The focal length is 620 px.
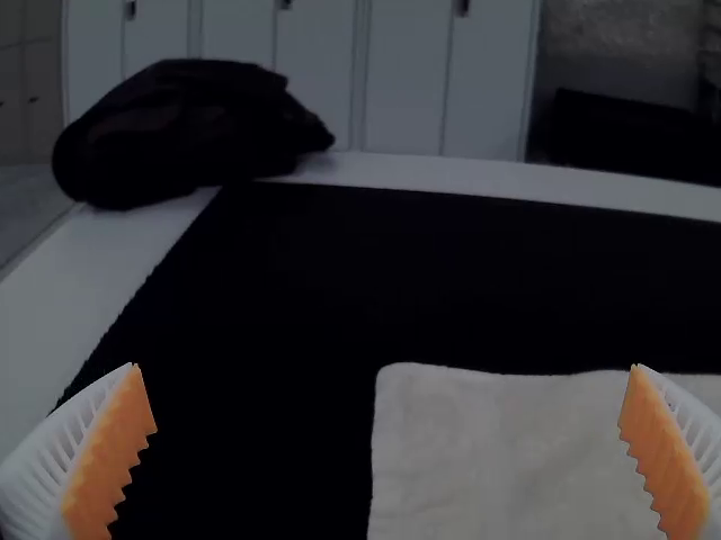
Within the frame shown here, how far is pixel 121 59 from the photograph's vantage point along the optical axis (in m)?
3.376

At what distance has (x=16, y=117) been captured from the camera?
11.946 feet

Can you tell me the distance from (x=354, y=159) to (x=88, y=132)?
0.477 m

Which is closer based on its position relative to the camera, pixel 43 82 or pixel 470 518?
pixel 470 518

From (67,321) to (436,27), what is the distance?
10.360 feet

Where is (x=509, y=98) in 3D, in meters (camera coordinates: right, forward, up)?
(0.683, 3.451, 1.071)

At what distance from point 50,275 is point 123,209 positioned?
0.697 ft

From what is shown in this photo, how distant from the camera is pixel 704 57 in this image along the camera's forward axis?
12.128ft

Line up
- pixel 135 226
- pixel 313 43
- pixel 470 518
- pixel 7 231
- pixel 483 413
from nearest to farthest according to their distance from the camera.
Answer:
pixel 470 518 → pixel 483 413 → pixel 135 226 → pixel 7 231 → pixel 313 43

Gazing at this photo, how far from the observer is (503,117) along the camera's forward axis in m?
3.508

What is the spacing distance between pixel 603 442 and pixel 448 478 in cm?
11.7

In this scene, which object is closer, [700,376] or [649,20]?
[700,376]

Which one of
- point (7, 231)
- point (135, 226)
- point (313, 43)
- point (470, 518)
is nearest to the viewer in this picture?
point (470, 518)

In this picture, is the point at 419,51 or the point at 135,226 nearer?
the point at 135,226

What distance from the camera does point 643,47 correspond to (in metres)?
3.720

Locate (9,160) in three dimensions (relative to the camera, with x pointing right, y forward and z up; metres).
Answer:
(-2.944, 3.791, 0.929)

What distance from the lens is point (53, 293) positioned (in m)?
0.576

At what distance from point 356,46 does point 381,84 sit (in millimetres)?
275

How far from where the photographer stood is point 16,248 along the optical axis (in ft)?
8.407

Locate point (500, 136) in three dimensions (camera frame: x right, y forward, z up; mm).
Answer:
(640, 3570, 860)

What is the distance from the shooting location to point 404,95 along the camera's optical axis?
3.468 m

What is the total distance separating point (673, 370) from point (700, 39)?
13.570 ft

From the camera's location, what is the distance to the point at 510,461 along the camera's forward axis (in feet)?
1.270
